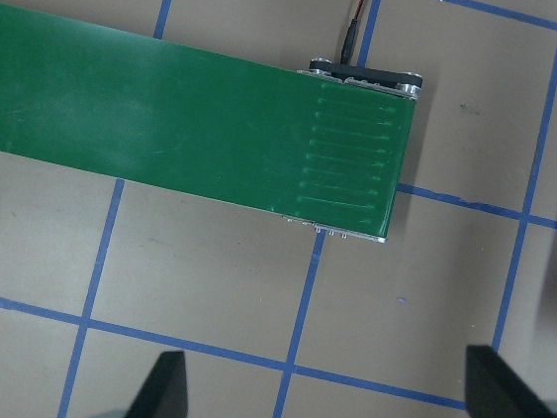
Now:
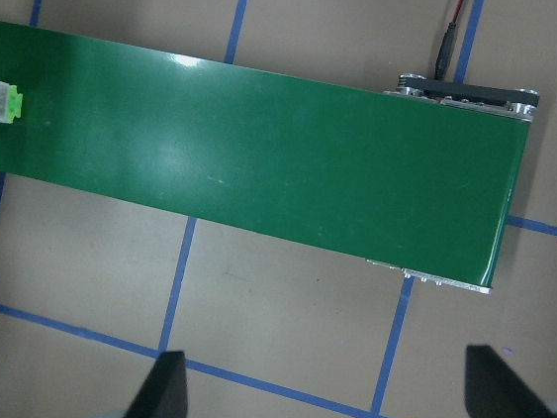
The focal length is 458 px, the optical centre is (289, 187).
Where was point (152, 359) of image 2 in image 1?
[76, 325]
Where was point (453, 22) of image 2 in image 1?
[355, 18]
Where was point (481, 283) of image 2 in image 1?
[379, 234]
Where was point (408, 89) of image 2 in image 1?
[318, 71]
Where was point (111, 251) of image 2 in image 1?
[34, 220]
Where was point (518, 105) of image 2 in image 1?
[406, 86]
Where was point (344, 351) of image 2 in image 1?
[263, 307]
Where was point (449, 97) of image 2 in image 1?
[351, 78]
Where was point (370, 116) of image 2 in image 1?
[285, 90]
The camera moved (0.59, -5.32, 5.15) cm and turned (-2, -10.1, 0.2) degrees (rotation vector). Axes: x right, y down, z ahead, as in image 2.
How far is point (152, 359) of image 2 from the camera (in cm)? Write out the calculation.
In image 1: (76, 325)
Lens distortion: small
Corrected for the turn = (76, 325) rotated by (2, 10.1, -0.2) degrees = (170, 300)
Shift in y = 300 - 359 = -59 px
Pixels from centre = 300 - 187 = 113 px
Depth = (focal length * move down - pixels from centre * move ahead) / shift = (458 * (-5.32) - 113 * 5.15) / (-59) = (-2436.56 - 581.95) / (-59) = -3018.51 / (-59) = 51.2 cm
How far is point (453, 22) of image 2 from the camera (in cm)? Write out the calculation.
In image 1: (355, 18)
Lens distortion: small
Corrected for the turn = (355, 18) rotated by (2, 10.1, -0.2) degrees = (441, -9)
Shift in y = -9 - 22 = -31 px
Pixels from centre = -9 - 187 = -196 px
Depth = (focal length * move down - pixels from centre * move ahead) / shift = (458 * (-5.32) - (-196) * 5.15) / (-31) = (-2436.56 - (-1009.4)) / (-31) = -1427.16 / (-31) = 46.0 cm
